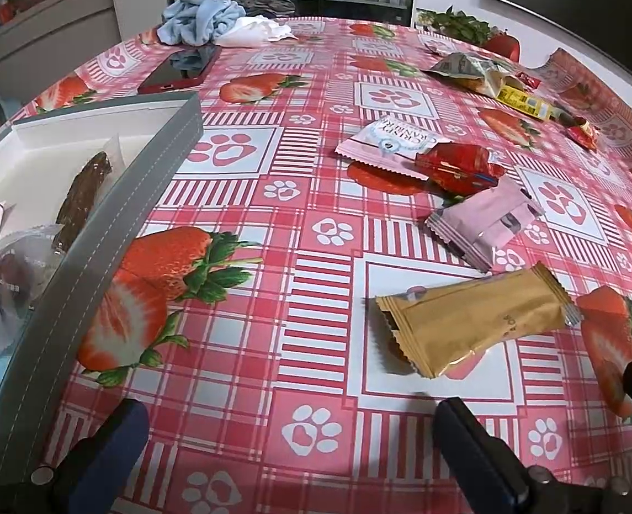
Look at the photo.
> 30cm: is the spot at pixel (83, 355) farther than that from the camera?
No.
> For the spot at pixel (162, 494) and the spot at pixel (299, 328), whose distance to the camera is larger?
The spot at pixel (299, 328).
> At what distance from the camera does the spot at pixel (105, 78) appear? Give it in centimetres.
Roughly 34.6cm.
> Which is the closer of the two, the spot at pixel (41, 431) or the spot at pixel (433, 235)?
The spot at pixel (41, 431).
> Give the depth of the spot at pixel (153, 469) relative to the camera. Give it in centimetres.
Roughly 8.7cm.
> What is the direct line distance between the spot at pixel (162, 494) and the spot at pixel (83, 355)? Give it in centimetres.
Roughly 6.8cm.
